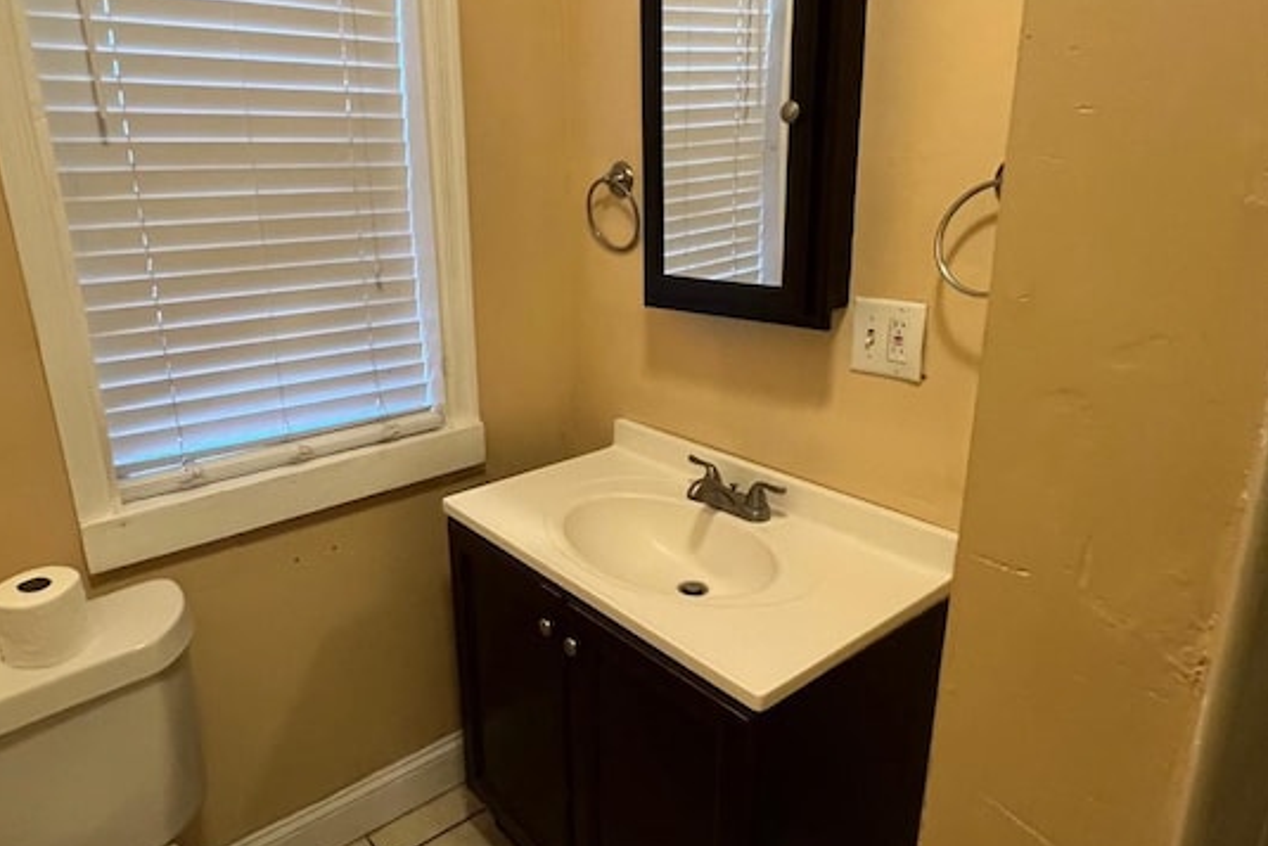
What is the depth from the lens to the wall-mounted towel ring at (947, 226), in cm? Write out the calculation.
Opposite edges: (1001, 162), (981, 300)
Actual size across the view ≈ 19.5 cm
Apparent size = √((1001 − 981)² + (300 − 162)²) = 139 px
Focal length ≈ 800 px
Depth = focal length × actual size / apparent size = 800 × 19.5 / 139 = 112.2 cm
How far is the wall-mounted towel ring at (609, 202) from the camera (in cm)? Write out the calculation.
Opposite edges: (612, 163), (627, 256)
Actual size across the view ≈ 19.1 cm
Apparent size = √((627 − 612)² + (256 − 163)²) = 94 px
Depth = focal length × actual size / apparent size = 800 × 19.1 / 94 = 162.6 cm
